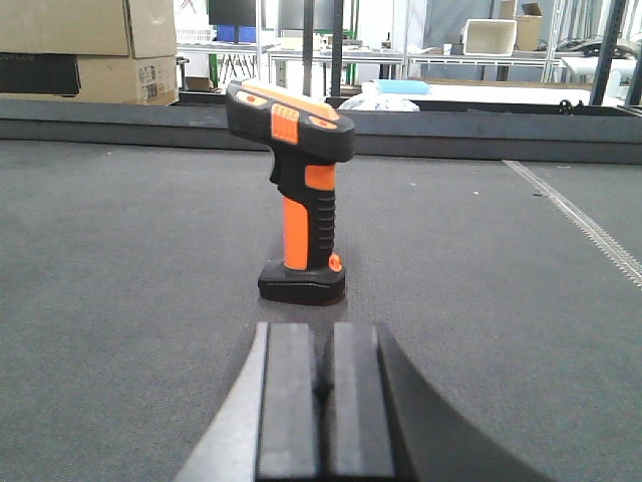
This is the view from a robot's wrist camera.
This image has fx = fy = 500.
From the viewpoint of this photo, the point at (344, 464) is 72 mm away.
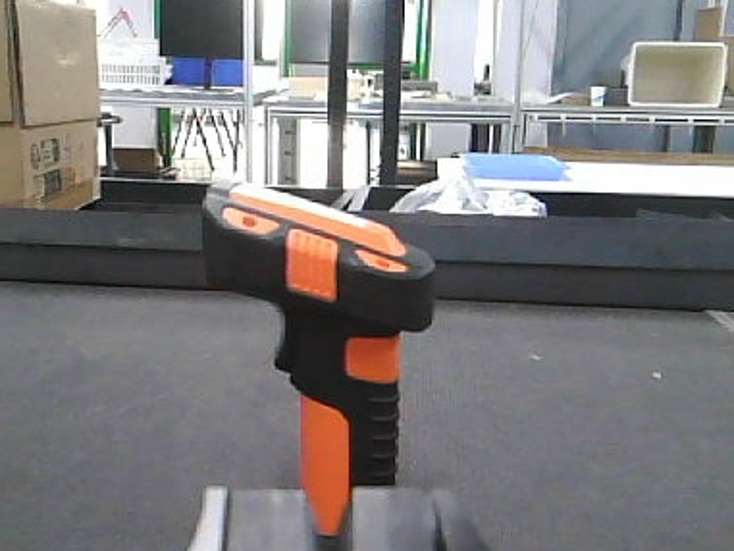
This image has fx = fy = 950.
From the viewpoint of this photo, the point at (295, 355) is 422 mm away.
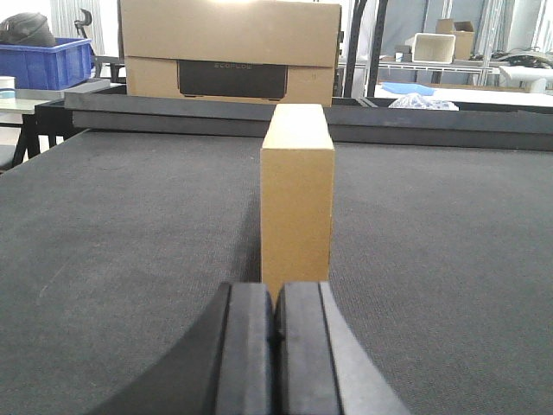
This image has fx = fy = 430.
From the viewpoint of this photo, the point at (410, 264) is 475 mm away.
